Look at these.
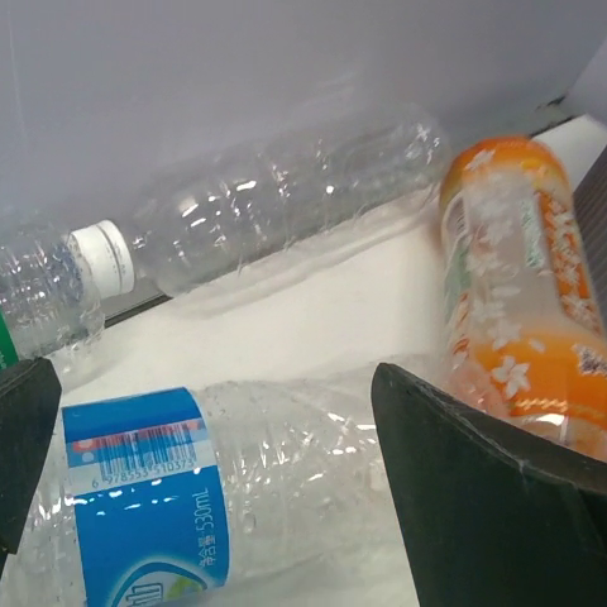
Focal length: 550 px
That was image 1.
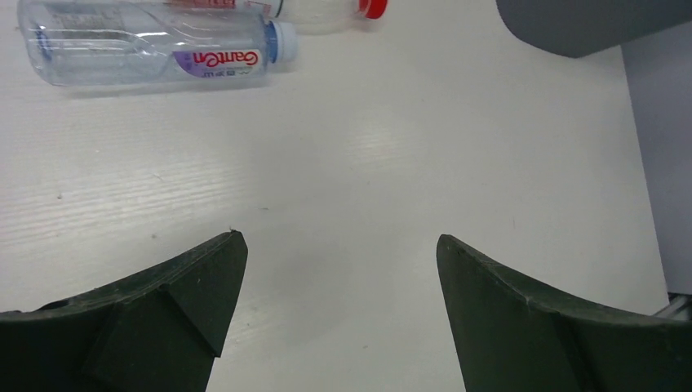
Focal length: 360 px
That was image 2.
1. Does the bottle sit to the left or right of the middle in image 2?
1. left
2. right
1
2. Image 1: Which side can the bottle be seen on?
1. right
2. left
1
